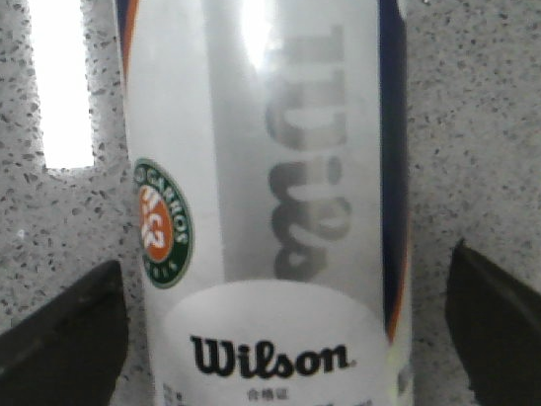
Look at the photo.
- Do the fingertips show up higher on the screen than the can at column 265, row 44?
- no
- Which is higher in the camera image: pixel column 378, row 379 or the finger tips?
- the finger tips
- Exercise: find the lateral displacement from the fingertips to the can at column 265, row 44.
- 0.5 centimeters left
